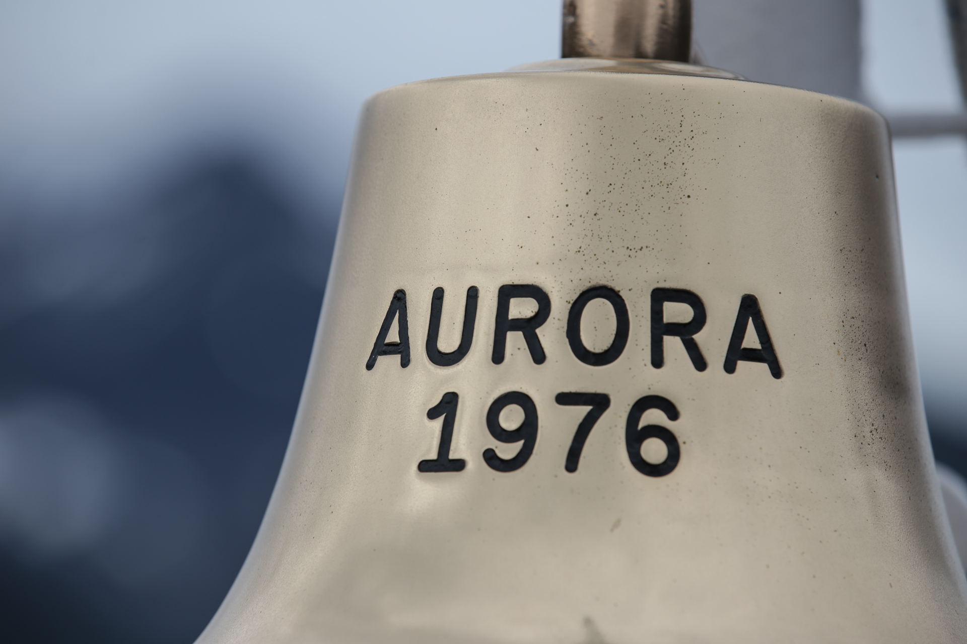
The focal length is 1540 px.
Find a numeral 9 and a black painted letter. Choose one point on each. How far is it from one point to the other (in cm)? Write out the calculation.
Numeral 9: pixel (511, 434), depth ~ 41.5 cm
Black painted letter: pixel (676, 326), depth ~ 41.6 cm
Difference in the image plane ~ 5.3 cm
Depth difference = 41.6 - 41.5 = 0.1 cm
Total distance = sqrt(difference in the image plane**2 + depth difference**2) = sqrt(5.3**2 + 0.1**2) = 5.3 cm
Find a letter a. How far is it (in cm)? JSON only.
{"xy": [740, 335], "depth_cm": 41.7}
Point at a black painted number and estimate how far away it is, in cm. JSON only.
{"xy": [445, 436], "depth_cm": 42.4}
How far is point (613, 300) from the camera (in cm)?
41.8
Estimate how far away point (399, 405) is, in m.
0.434
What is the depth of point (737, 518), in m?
0.402
